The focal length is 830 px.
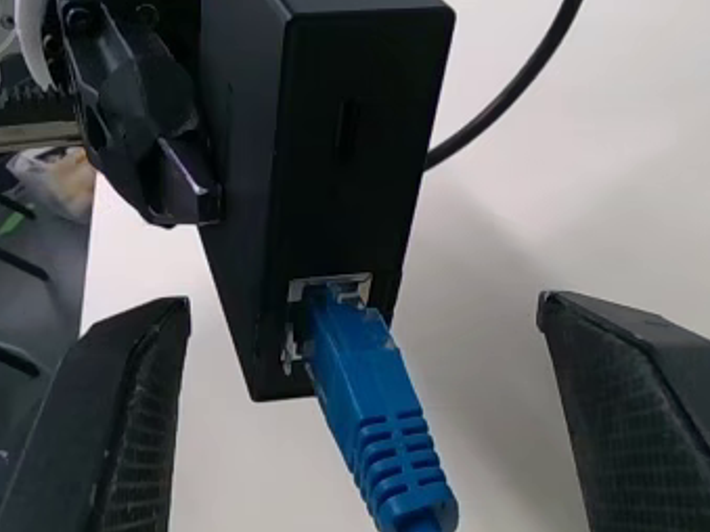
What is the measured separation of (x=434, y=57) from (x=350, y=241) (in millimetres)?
25

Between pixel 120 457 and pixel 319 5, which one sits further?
pixel 319 5

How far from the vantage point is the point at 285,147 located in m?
0.096

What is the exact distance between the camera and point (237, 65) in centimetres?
10.8

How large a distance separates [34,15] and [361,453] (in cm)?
14.6

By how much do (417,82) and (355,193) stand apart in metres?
0.015

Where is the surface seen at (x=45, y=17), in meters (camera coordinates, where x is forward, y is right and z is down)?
(0.182, -0.071, -0.057)

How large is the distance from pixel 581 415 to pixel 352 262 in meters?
0.033

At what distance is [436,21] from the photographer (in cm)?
9.2

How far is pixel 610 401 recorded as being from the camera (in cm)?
8.7

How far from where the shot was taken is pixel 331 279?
108mm

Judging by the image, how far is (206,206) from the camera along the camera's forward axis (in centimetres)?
11.7

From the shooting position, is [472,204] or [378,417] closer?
[378,417]

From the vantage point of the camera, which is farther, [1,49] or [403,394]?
[1,49]

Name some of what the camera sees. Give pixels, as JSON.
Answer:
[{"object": "blue Ethernet cable", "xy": [386, 449]}]

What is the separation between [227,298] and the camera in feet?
0.398

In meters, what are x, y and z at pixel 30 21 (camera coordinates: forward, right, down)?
(0.185, -0.076, -0.057)

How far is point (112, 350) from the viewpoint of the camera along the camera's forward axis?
91 mm
